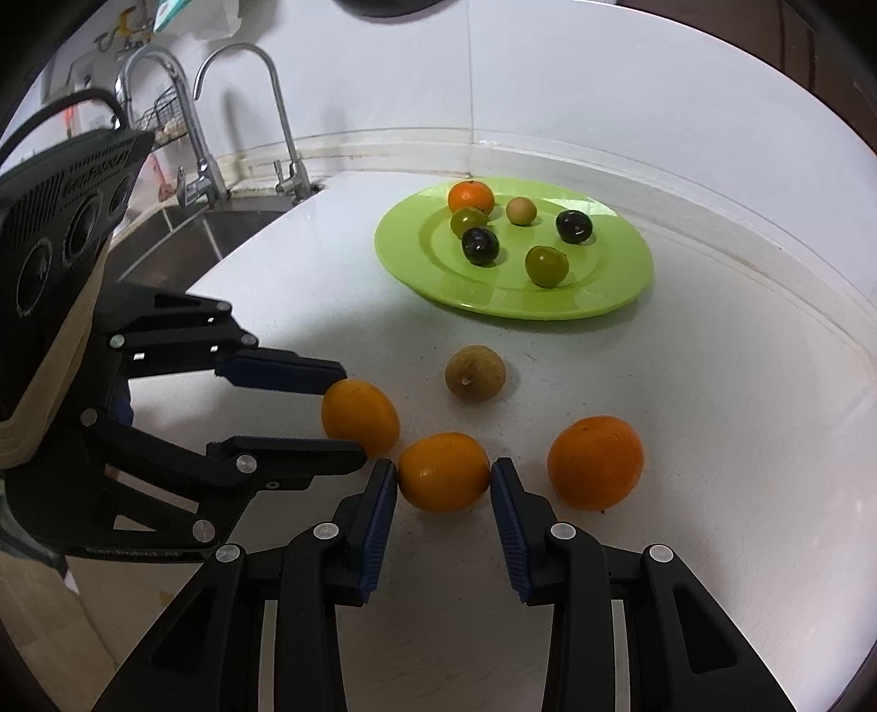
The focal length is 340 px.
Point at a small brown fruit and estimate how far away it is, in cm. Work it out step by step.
Position in the image: (476, 372)
Opposite edges: (455, 353), (496, 394)
Span in the image = √((496 − 455)² + (394 − 353)²) = 58 px
Real span ≈ 2.7 cm
Depth = focal length × real span / span in the image = 340 × 2.7 / 58 = 15.8 cm
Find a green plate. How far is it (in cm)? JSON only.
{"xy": [418, 248], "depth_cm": 24.2}
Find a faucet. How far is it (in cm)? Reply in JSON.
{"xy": [296, 186], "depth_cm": 38.0}
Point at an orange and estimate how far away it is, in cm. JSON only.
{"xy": [595, 460], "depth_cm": 11.2}
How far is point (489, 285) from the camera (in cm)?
21.4
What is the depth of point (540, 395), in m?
0.171
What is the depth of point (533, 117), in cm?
28.4
